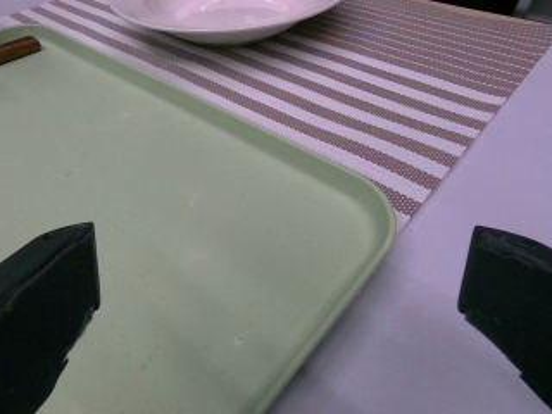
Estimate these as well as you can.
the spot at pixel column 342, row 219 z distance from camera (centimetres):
18.5
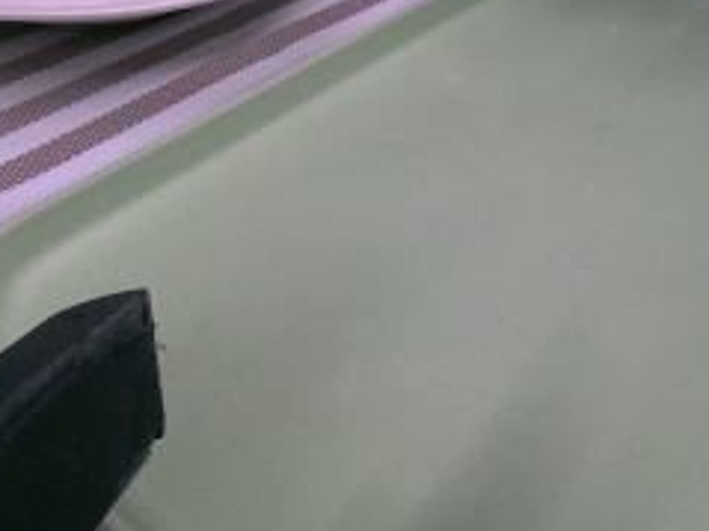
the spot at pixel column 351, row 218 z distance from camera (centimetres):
20.3
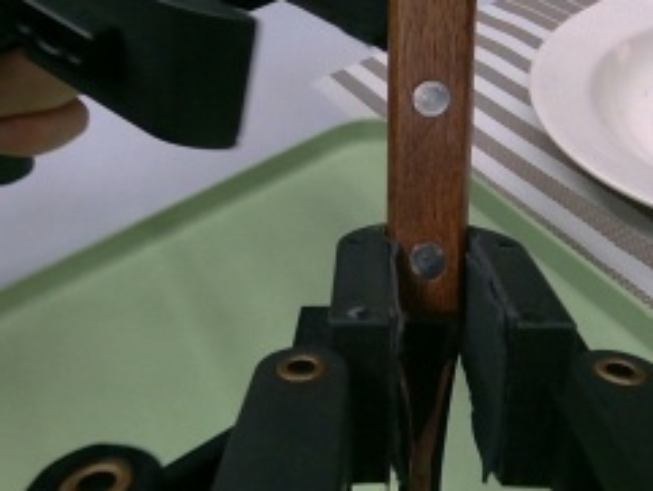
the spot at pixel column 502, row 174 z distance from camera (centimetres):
28.8
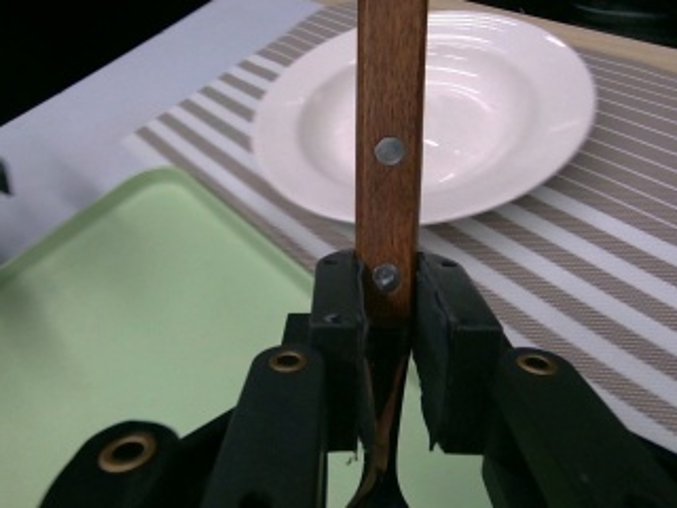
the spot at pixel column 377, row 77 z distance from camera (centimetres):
8.1
